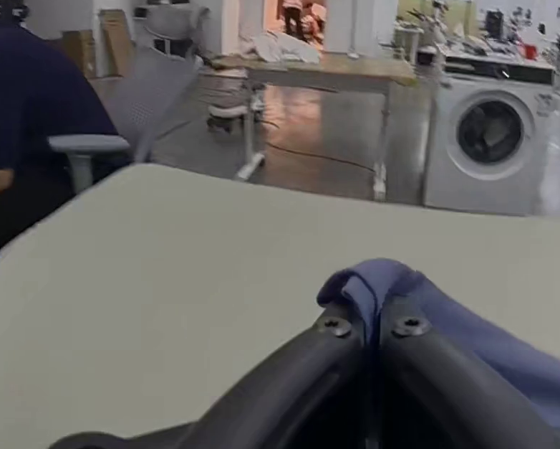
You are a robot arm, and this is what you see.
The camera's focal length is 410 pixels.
Along the camera's viewing axis, the surface at (255, 241) is 85.1 centimeters out.
In camera coordinates, the surface at (76, 244) has a depth of 80.0 centimeters.
Out of the surface at (102, 261) and the surface at (290, 75), the one further from the camera is the surface at (290, 75).
Of the surface at (291, 273) and the surface at (321, 170), the one nearer the lens is the surface at (291, 273).
The surface at (283, 236) is at a depth of 86.9 centimeters.
The distance separating the surface at (102, 261) and the surface at (321, 170) is roughly 196.5 centimeters.
The estimated distance from the surface at (255, 241) to the surface at (290, 75) is 131.4 centimeters.
